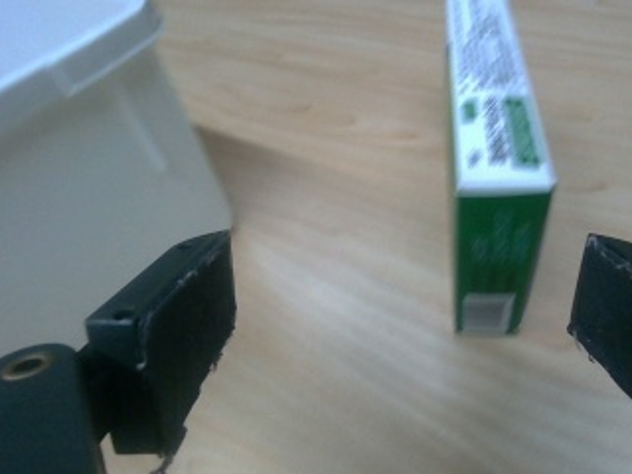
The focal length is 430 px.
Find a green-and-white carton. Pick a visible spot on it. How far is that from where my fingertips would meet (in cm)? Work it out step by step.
Where the fingertips would meet: at (394, 261), depth ≈ 11.2 cm
Green-and-white carton: at (496, 166), depth ≈ 12.8 cm
Forward = object depth − fingertip depth = 12.8 − 11.2 = 1.6 cm
Right of the fingertips ≈ 3.2 cm
Down from the fingertips ≈ -2.7 cm
Straight-line distance = √(forward² + right² + down²) = √(1.6² + 3.2² + (-2.7)²) = 4.5 cm
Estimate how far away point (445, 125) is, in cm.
29.1
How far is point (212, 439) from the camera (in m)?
0.180
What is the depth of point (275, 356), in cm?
20.0
